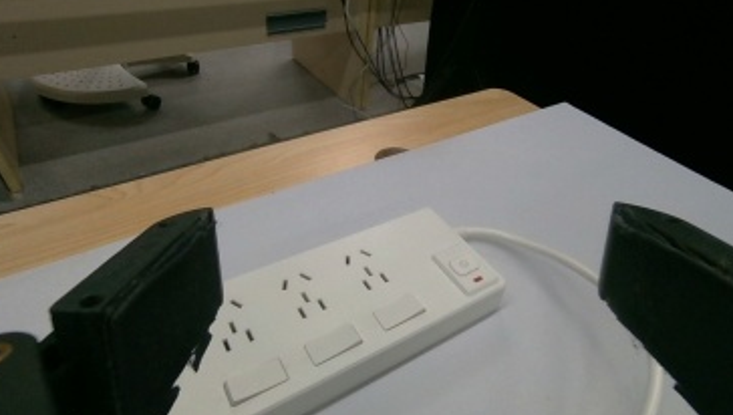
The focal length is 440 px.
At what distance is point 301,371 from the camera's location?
0.738 ft

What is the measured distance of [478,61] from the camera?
4.339ft

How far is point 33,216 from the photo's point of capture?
0.354 meters

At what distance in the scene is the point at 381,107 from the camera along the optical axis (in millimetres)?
1757

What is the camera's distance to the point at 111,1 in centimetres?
111.8

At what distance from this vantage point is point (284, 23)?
4.539ft

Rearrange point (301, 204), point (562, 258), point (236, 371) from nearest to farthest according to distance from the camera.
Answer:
point (236, 371) → point (562, 258) → point (301, 204)

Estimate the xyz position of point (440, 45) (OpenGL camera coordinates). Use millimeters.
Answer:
(238, 526, -1409)

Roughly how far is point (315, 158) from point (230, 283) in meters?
0.208

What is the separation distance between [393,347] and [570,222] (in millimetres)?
213

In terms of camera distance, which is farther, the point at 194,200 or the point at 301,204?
the point at 194,200

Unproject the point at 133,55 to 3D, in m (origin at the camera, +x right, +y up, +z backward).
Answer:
(-0.660, 0.432, -1.224)

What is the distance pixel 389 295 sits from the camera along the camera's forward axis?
266 mm

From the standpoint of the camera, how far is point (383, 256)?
0.289 m

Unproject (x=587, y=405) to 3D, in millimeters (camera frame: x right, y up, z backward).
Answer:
(126, -113, -249)

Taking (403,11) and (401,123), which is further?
(403,11)

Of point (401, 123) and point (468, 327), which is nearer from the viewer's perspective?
point (468, 327)

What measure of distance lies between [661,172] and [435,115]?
0.244 meters

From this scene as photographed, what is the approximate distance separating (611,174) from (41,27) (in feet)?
4.291

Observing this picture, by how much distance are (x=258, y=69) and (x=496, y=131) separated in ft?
5.706

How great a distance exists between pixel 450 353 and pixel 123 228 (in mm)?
272

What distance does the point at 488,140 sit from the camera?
45.9 cm

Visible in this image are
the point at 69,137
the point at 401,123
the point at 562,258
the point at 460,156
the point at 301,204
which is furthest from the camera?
the point at 69,137
